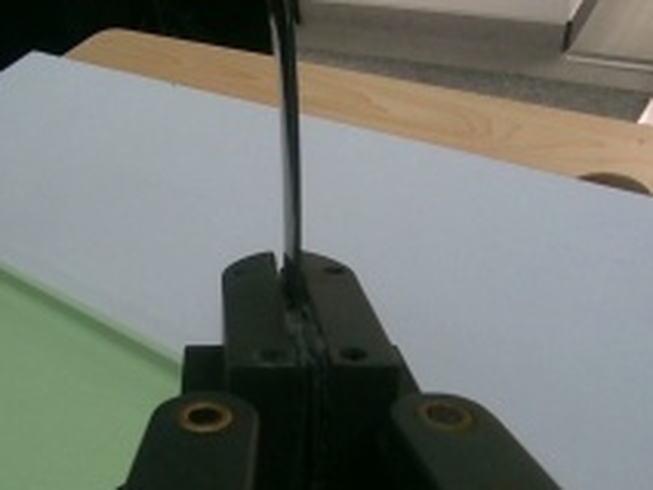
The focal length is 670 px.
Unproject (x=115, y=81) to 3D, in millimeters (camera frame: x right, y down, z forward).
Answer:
(-190, -146, 584)

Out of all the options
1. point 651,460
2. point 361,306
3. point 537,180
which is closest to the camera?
point 361,306

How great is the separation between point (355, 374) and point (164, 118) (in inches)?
19.11

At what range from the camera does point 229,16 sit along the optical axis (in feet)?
4.89

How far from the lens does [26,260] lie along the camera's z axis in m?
0.42

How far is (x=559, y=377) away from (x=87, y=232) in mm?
299

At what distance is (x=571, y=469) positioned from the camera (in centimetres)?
29.6

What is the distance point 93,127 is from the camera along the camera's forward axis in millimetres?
532

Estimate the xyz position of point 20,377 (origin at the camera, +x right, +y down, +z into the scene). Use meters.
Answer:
(-0.171, 0.074, 0.350)

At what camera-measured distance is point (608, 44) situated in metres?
1.73

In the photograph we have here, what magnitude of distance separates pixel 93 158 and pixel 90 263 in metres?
0.12

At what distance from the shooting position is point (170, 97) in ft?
1.81

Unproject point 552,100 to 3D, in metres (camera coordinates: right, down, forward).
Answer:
(0.498, -0.324, 1.609)

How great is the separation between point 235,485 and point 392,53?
1.87 metres

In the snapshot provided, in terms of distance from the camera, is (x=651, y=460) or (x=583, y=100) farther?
(x=583, y=100)

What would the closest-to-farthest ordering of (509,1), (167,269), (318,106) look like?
1. (167,269)
2. (318,106)
3. (509,1)

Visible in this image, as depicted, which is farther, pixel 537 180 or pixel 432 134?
pixel 432 134

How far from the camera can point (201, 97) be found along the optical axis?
0.55 meters

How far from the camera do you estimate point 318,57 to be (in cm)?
187.7

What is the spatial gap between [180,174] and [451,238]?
0.20 m

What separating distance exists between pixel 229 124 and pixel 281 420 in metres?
0.46

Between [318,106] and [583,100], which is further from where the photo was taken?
[583,100]

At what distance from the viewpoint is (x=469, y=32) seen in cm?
181.0
